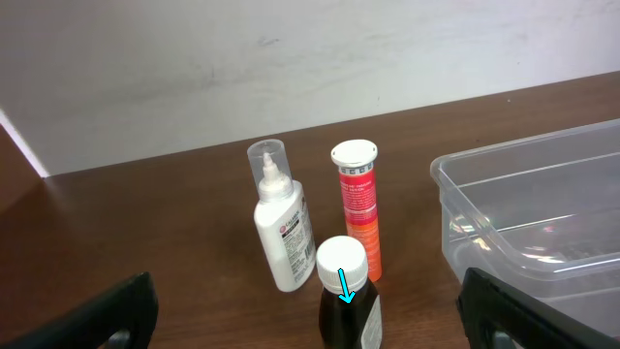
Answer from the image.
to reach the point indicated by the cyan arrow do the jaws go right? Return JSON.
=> {"answer": true}
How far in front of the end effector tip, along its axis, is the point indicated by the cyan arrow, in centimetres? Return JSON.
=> {"answer_cm": 6.0}
